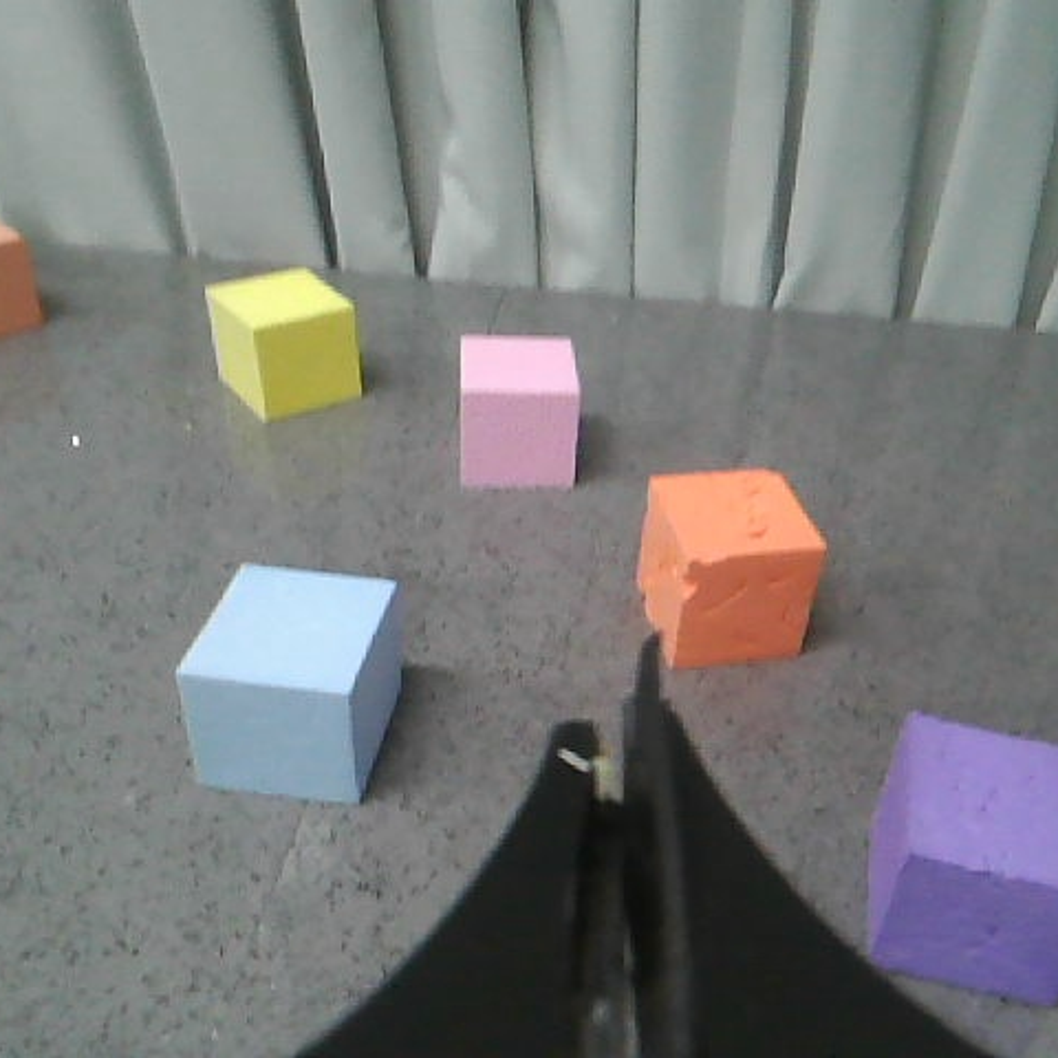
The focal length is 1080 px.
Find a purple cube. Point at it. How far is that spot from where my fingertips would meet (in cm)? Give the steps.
Where the fingertips would meet: pixel (627, 801), depth ~ 11.7 cm
Purple cube: pixel (990, 882), depth ~ 31.9 cm
Forward = object depth - fingertip depth = 31.9 - 11.7 = 20.2 cm
Right of the fingertips ~ 11.1 cm
Down from the fingertips ~ 7.9 cm
Distance = sqrt(forward**2 + right**2 + down**2) = sqrt(20.2**2 + 11.1**2 + 7.9**2) = 24.4 cm
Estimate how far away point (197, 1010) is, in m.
0.330
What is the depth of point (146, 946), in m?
0.346
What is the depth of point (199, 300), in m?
0.737
